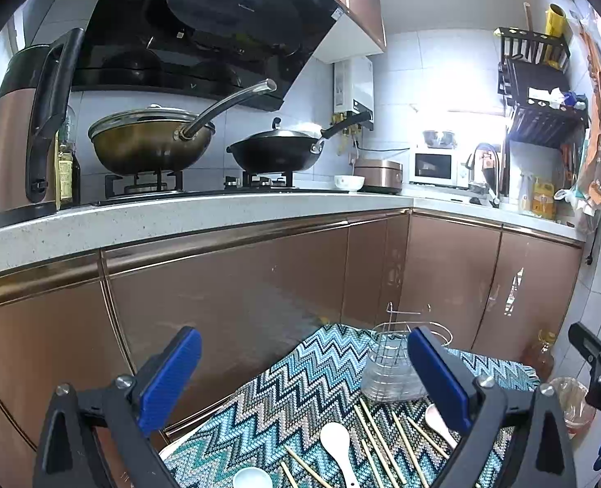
[request] Give me the range from the camera to the zigzag-patterned cloth @ (x=268, y=410). Answer in millimetres. Number only.
[reply] 356
[request] How far back from the lens is the speckled worktop @ (x=185, y=216)? Answer in millimetres. Number only.
[reply] 309
[request] Tell me the distance between the zigzag-patterned cloth @ (x=268, y=410) and pixel (x=244, y=457). Answer in millimetres. Number only.
[reply] 107
[request] What's the range from the camera to pixel (x=420, y=207)? Answer in millimetres. Number only.
[reply] 1066
[request] How far apart, point to point, are the speckled worktop @ (x=185, y=216) and pixel (x=420, y=207)? Answer in millimetres. Number only.
[reply] 1042
